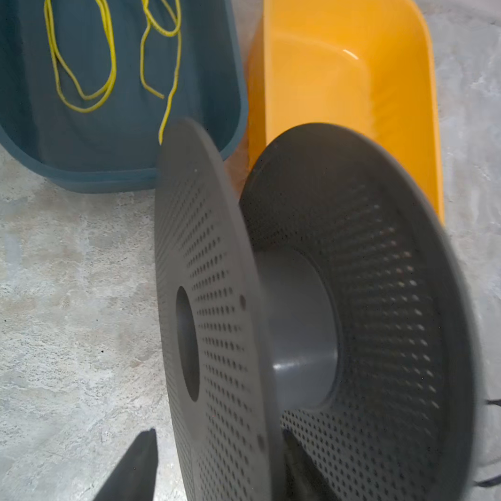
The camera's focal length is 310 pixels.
OK, so which way does the blue bin seen at (95, 152) need to be slid to line up with the gripper, left or right in this view?
right

In the frame, is the grey spool seen at (320, 334) to the right or to the left of the blue bin seen at (95, 152)?
right

Is the yellow bin seen at (342, 62) more than 20 cm distant from the gripper fingertips along a straight line?
Yes.

In the direction the gripper is pointing, would moving 8.4 cm take the fingertips beyond the blue bin seen at (95, 152)?
No.

Please state whether the yellow bin seen at (342, 62) is down or up from the blue bin seen at (95, 152) in the image frame.
up

When the grey spool seen at (320, 334) is the comparison point, does the yellow bin seen at (342, 62) sit farther from the camera or closer to it?
farther

